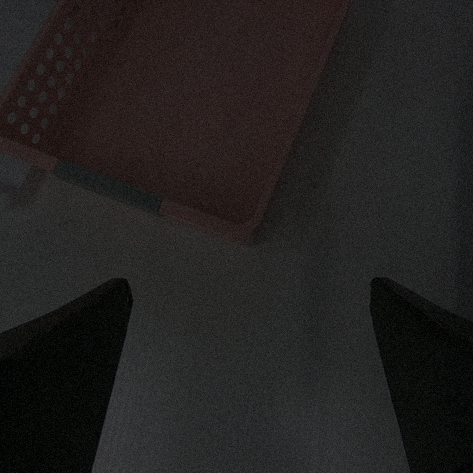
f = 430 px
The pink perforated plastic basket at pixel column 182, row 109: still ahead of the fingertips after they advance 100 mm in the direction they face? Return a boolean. true
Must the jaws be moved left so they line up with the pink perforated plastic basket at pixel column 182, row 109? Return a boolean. true
